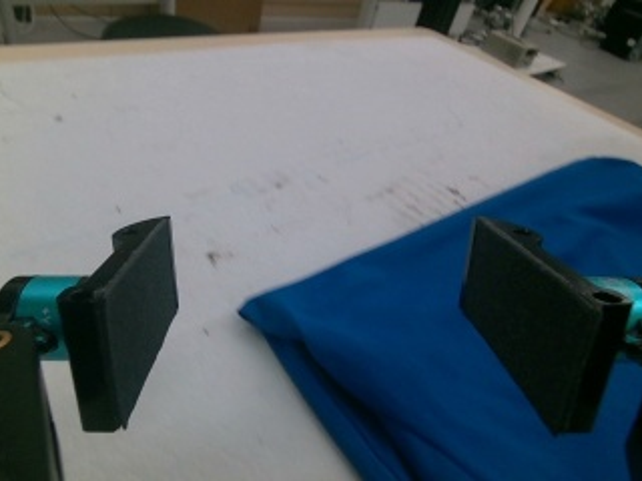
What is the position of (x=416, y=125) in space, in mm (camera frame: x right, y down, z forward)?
(80, -99, 381)

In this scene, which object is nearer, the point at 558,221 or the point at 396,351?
the point at 396,351

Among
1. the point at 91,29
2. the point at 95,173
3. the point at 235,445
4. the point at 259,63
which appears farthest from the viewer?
the point at 91,29

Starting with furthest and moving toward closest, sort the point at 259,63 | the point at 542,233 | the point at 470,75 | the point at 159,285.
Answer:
the point at 470,75, the point at 259,63, the point at 542,233, the point at 159,285

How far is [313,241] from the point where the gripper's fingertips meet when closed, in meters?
0.124

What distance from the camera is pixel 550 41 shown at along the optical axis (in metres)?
3.709

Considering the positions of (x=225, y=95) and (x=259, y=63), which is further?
(x=259, y=63)

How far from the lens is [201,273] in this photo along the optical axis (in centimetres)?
20.1

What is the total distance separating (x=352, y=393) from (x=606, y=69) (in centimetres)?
403.3

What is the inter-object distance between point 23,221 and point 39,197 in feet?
0.064

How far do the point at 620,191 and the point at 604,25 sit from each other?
14.808 feet

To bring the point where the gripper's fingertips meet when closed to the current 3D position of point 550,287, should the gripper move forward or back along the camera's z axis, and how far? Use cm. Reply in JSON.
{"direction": "back", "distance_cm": 3.3}

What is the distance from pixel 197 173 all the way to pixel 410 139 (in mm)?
181

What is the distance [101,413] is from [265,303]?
114 millimetres

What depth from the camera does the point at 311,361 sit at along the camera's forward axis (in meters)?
0.176

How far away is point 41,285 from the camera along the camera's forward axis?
0.252ft

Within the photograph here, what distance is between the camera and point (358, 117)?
1.201 ft

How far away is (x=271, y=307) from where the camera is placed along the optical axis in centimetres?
18.3

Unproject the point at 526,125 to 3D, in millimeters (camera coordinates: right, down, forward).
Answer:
(199, -112, 442)

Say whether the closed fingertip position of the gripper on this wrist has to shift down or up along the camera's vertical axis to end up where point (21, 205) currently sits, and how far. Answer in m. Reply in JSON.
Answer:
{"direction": "up", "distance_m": 0.025}

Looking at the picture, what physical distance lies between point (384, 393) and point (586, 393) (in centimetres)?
9.8

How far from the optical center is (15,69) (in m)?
0.299

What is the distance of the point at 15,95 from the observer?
274mm

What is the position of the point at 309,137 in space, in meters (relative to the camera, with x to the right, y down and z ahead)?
(-0.009, -0.076, 0.322)

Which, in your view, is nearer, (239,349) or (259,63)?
(239,349)

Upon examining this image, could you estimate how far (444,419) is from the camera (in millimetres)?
174

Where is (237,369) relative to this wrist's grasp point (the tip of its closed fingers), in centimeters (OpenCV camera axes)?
(-3.2, 4.4, 5.6)
